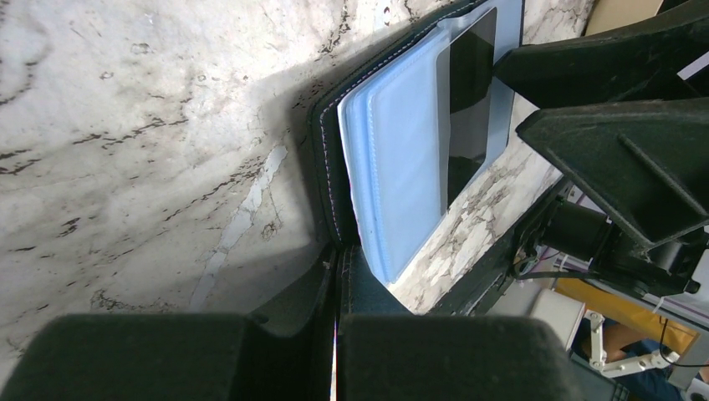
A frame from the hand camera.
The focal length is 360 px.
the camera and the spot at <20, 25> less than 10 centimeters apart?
yes
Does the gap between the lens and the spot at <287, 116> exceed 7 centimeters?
yes
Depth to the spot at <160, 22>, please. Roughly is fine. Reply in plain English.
About 7 centimeters.
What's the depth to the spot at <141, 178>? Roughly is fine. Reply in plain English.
Roughly 8 centimeters from the viewpoint.
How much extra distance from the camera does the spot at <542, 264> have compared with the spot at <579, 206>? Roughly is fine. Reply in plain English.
About 8 centimeters further away.
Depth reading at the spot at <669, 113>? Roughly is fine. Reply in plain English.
About 13 centimeters.
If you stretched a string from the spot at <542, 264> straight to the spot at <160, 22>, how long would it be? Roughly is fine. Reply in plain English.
About 54 centimeters, straight-line.
